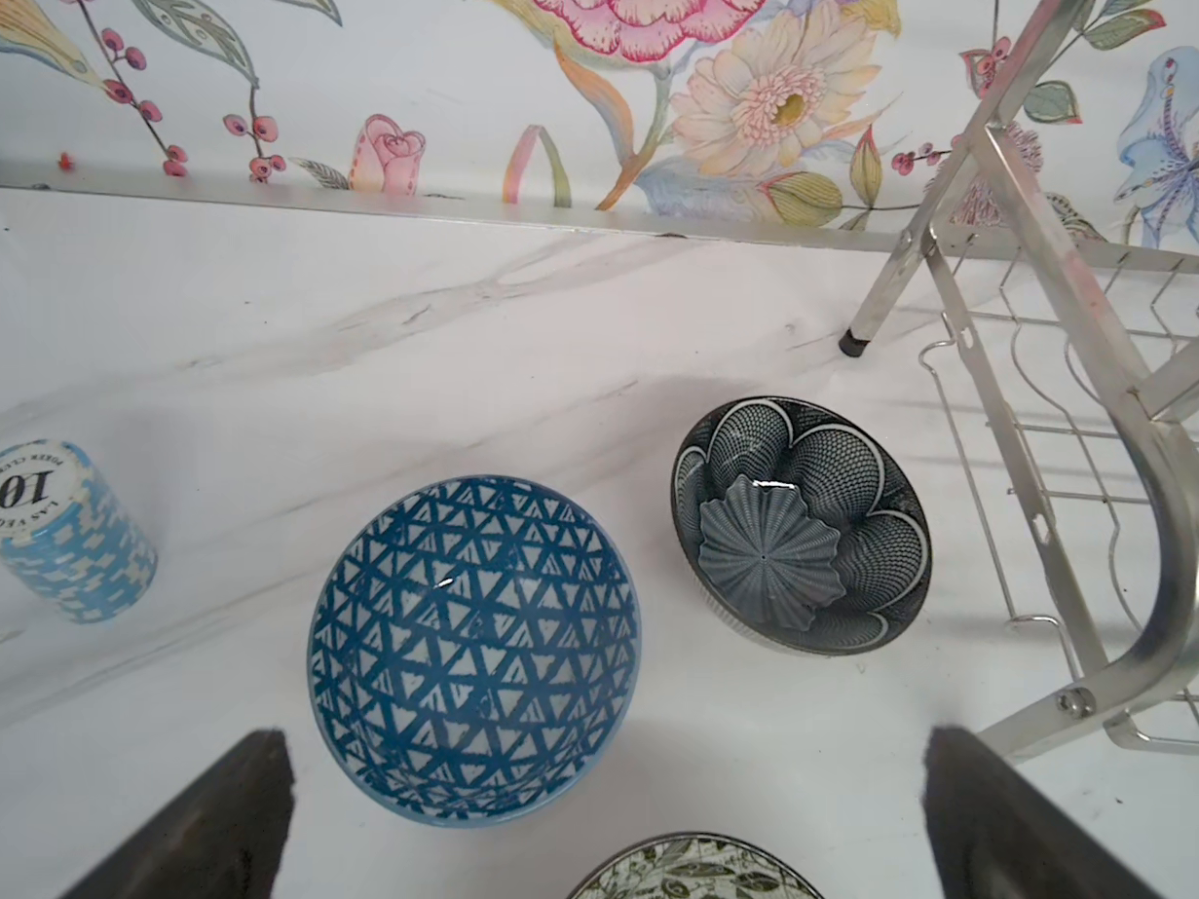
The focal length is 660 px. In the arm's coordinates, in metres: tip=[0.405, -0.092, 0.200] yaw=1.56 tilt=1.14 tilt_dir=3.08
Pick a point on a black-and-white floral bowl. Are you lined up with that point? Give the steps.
Black-and-white floral bowl: at (804, 532)
Spot straight below the gripper: (535, 886)
Offset right in the image: about 0.125 m
Offset up in the image: about 0.135 m
Image right, in the arm's axes = (cos(yaw), sin(yaw)) = (cos(1.56), sin(1.56)) = (0.011, 1.000)
Image up, in the arm's axes = (-sin(yaw), cos(yaw)) = (-1.000, 0.011)
Move = offset right * image right + offset up * image up = 0.125 * (0.011, 1.000) + 0.135 * (-1.000, 0.011) = (-0.134, 0.126) m
Goal = tip + move = (0.405, -0.092) + (-0.134, 0.126) = (0.271, 0.034) m
Length of the move = sqrt((-0.134)^2 + 0.126^2) = 0.184 m
Lined up (within 0.02 m)? 0.184 >= 0.02, so no
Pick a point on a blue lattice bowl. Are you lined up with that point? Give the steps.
Blue lattice bowl: at (472, 646)
Spot straight below the gripper: (535, 886)
Offset right in the image: about -0.032 m
Offset up in the image: about 0.079 m
Image right, in the arm's axes = (cos(yaw), sin(yaw)) = (cos(1.56), sin(1.56)) = (0.011, 1.000)
Image up, in the arm's axes = (-sin(yaw), cos(yaw)) = (-1.000, 0.011)
Move = offset right * image right + offset up * image up = -0.032 * (0.011, 1.000) + 0.079 * (-1.000, 0.011) = (-0.079, -0.031) m
Goal = tip + move = (0.405, -0.092) + (-0.079, -0.031) = (0.326, -0.123) m
Length of the move = sqrt((-0.079)^2 + (-0.031)^2) = 0.085 m
Lined up (within 0.02 m)? 0.085 >= 0.02, so no
